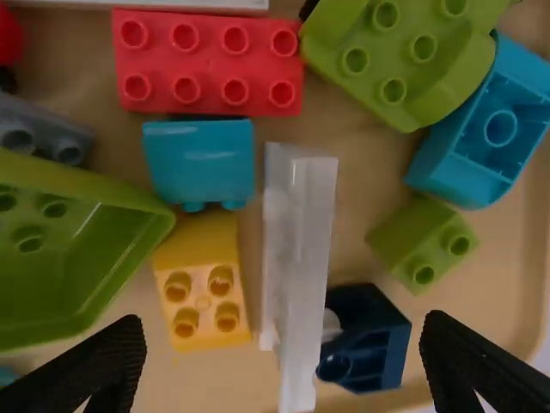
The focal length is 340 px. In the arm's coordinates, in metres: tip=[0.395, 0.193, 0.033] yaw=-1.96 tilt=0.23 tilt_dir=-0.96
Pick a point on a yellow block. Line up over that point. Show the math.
Yellow block: pixel (195, 264)
Where the gripper would land: (273, 284)
Error right in the picture: about -0.028 m
Error up in the picture: about 0.008 m
Picture right, in the arm's axes = (cos(yaw), sin(yaw)) = (cos(-1.96), sin(-1.96)) = (-0.379, -0.925)
Picture up, in the arm's axes = (-sin(yaw), cos(yaw)) = (0.925, -0.379)
Move = error right * picture right + error up * picture up = -0.028 * (-0.379, -0.925) + 0.008 * (0.925, -0.379) = (0.018, 0.023) m
Goal = tip + move = (0.395, 0.193) + (0.018, 0.023) = (0.413, 0.216) m
Distance to move = sqrt(0.018^2 + 0.023^2) = 0.029 m
Lined up already (within 0.02 m)? 0.029 >= 0.02, so no
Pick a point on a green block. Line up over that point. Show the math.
Green block: pixel (426, 237)
Where the gripper would land: (273, 284)
Error right in the picture: about 0.056 m
Error up in the picture: about 0.016 m
Picture right, in the arm's axes = (cos(yaw), sin(yaw)) = (cos(-1.96), sin(-1.96)) = (-0.379, -0.925)
Picture up, in the arm's axes = (-sin(yaw), cos(yaw)) = (0.925, -0.379)
Move = error right * picture right + error up * picture up = 0.056 * (-0.379, -0.925) + 0.016 * (0.925, -0.379) = (-0.006, -0.058) m
Goal = tip + move = (0.395, 0.193) + (-0.006, -0.058) = (0.389, 0.135) m
Distance to move = sqrt((-0.006)^2 + (-0.058)^2) = 0.058 m
Lined up already (within 0.02 m)? 0.058 >= 0.02, so no
